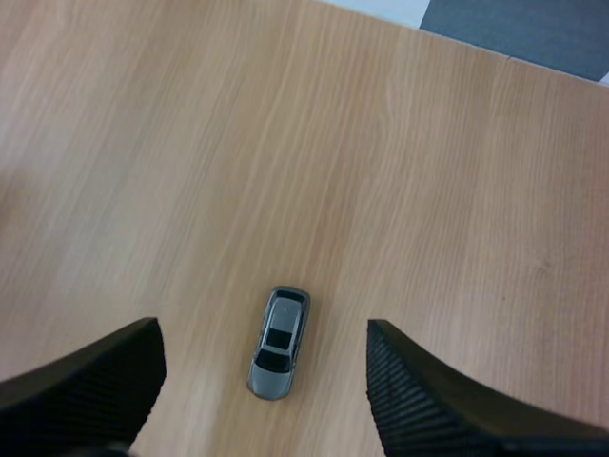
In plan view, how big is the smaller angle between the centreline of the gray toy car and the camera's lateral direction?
76°
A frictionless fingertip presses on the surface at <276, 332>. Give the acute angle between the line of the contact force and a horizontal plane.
84°
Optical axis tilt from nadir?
13°
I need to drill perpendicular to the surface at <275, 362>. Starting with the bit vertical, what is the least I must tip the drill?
18°
